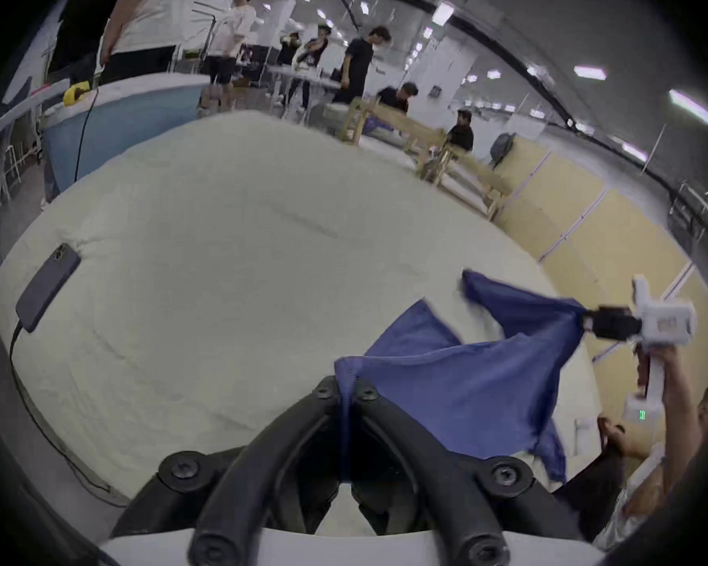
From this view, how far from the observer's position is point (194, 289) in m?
0.239

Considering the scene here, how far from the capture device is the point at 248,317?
0.252 metres

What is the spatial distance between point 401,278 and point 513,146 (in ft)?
11.010

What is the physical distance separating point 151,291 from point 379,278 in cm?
34.7

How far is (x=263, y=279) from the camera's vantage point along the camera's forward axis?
293mm

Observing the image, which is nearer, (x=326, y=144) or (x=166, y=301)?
(x=166, y=301)

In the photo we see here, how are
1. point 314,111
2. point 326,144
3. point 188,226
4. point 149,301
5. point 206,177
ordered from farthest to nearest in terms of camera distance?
point 314,111 → point 326,144 → point 206,177 → point 188,226 → point 149,301

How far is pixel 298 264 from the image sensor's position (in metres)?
0.336

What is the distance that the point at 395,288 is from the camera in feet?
1.287

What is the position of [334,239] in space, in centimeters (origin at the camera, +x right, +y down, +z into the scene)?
(-3.5, -7.9, 40.6)

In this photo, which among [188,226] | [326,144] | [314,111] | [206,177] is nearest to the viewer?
[188,226]

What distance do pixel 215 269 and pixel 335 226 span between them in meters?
0.241

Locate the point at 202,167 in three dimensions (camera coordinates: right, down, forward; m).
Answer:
(-0.336, -0.258, 0.389)

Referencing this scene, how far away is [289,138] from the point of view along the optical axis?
2.217ft

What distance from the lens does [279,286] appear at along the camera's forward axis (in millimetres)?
298

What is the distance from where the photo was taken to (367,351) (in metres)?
0.291

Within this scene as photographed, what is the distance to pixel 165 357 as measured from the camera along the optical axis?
0.583 ft

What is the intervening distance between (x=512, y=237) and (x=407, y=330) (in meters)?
2.339

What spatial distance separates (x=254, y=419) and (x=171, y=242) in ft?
0.879

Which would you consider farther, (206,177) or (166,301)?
(206,177)

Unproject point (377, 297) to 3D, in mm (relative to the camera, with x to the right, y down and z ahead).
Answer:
(38, 23, 362)

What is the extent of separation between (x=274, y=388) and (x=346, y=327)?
0.126 metres
